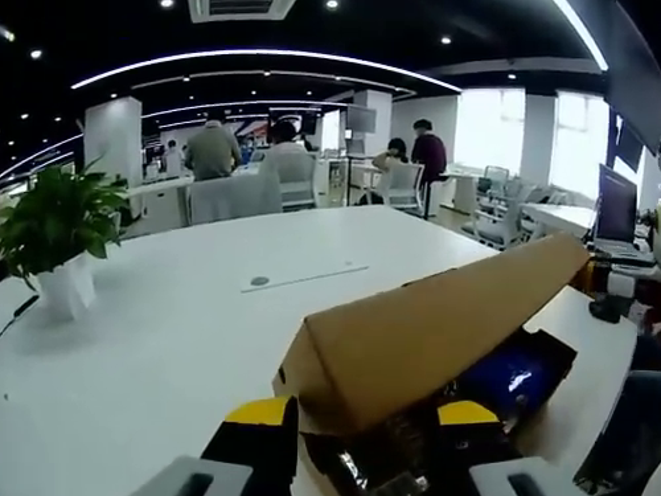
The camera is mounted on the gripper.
The distance separating the raised brown lid @ (434, 327) and the shoe box @ (374, 484) is roughly 15 centimetres.
From the lens, the shoe box @ (374, 484) is about 15 centimetres away.
The real-world distance between point (573, 368) and point (364, 393) is approximately 45 centimetres.
The photo places the raised brown lid @ (434, 327) at a depth of 10 centimetres.
Point (191, 467) appears at a camera distance of 5 centimetres.
Measured from the camera, the farther of point (181, 220) and point (197, 367) is point (181, 220).
From the viewpoint of this photo, point (364, 393) is 8 centimetres away.
